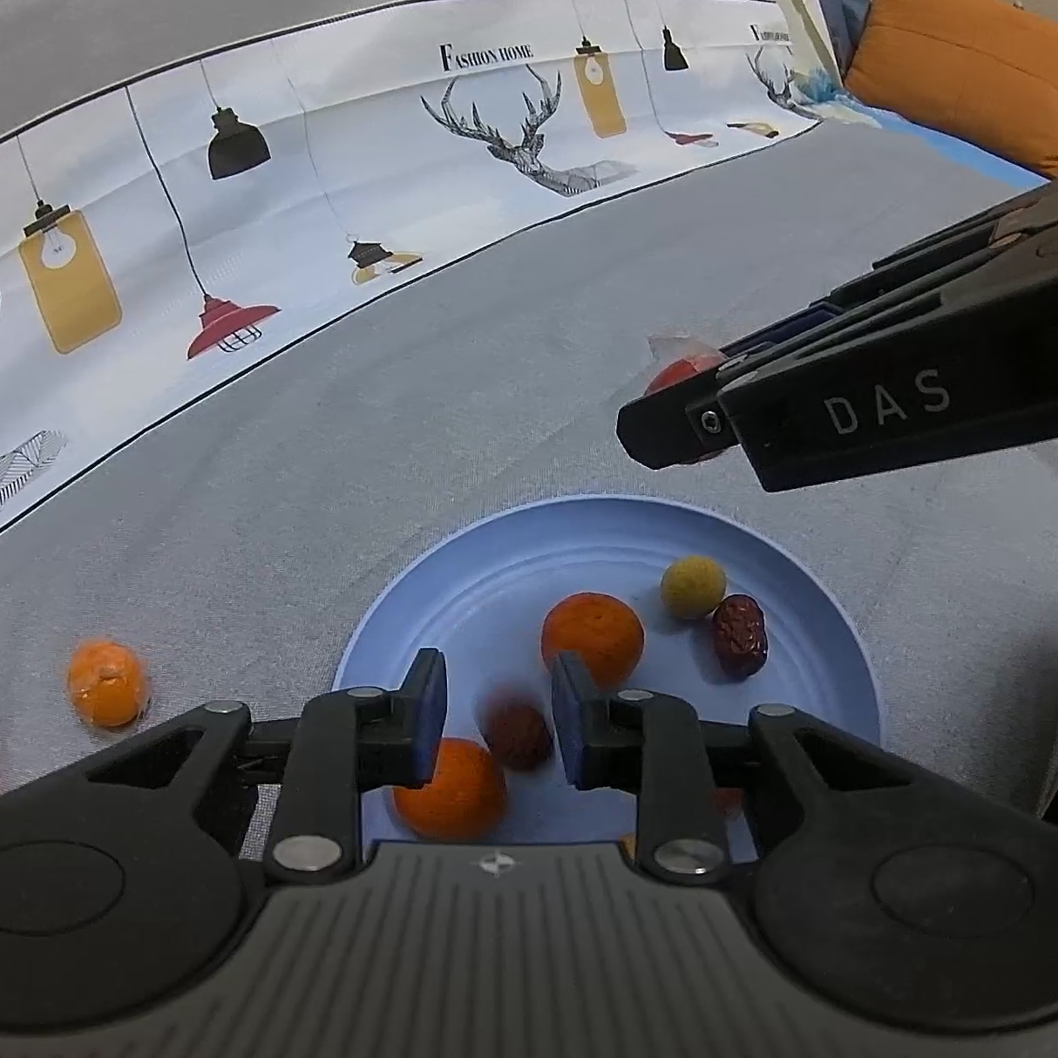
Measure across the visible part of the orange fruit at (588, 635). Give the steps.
Actual size ~ 3.7 cm
Endpoints: (546, 618), (640, 657)
Size in the image = sqrt((640 - 546)**2 + (657 - 618)**2) = 102 px
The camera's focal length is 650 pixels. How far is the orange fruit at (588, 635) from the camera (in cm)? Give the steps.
Distance from the camera = focal length * actual size / size in the image = 650 * 3.7 / 102 = 23.6 cm
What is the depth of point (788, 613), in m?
0.243
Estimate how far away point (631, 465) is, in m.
0.325
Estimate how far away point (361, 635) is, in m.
0.238
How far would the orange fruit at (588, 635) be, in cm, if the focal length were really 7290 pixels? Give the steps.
Distance from the camera = focal length * actual size / size in the image = 7290 * 3.7 / 102 = 264.4 cm
